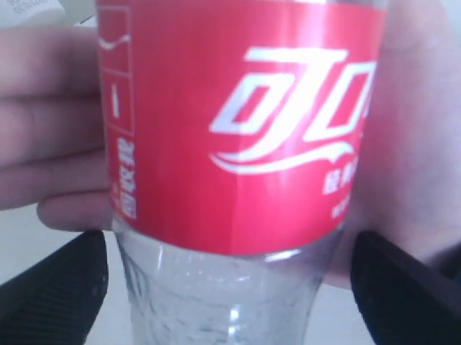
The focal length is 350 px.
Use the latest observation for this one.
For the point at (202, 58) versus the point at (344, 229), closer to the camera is the point at (202, 58).
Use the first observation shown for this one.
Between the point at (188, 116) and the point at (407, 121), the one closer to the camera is the point at (188, 116).
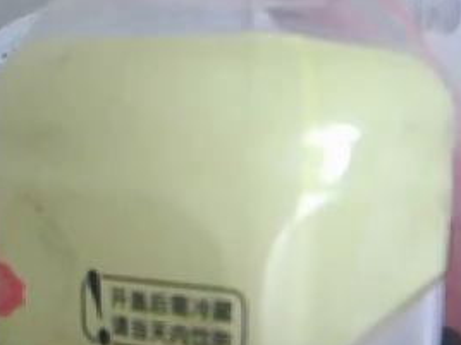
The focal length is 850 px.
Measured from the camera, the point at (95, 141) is 0.085 m away.
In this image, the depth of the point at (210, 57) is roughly 0.083 m.
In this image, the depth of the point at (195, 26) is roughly 0.087 m.
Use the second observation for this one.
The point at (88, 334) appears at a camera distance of 0.086 m.
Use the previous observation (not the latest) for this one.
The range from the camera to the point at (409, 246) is 0.104 m.
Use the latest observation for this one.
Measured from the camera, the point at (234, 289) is 0.081 m away.
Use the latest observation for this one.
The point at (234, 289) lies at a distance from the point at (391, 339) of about 0.020 m.
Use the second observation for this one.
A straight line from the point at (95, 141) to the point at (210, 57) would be 0.014 m long.
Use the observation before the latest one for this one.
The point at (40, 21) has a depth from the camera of 0.166 m.
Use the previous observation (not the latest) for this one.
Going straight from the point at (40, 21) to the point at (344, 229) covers 0.160 m.
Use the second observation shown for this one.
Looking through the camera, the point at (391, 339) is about 0.090 m away.
